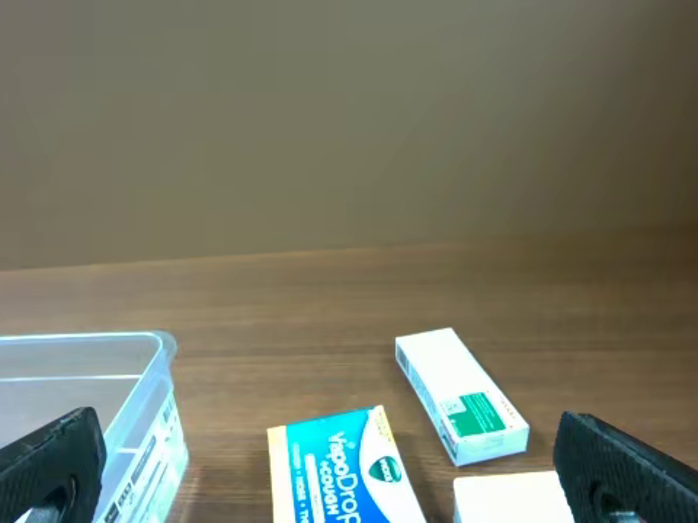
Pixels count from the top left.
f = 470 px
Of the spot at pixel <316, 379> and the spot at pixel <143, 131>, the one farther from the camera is the spot at pixel <143, 131>.
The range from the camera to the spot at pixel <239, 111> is 56.2 centimeters.
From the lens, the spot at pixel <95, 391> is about 31.4 centimeters away.
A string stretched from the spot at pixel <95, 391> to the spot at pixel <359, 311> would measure 25.8 centimeters.
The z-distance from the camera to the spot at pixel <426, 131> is 57.0 centimeters.
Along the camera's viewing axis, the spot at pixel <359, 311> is 49.3 centimeters out.
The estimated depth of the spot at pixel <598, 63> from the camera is 53.4 centimeters.
